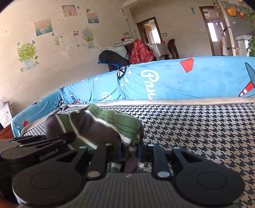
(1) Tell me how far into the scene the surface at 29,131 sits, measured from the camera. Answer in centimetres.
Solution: roughly 69 centimeters
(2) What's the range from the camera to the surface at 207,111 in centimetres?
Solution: roughly 34 centimeters
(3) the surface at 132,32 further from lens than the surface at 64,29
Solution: yes
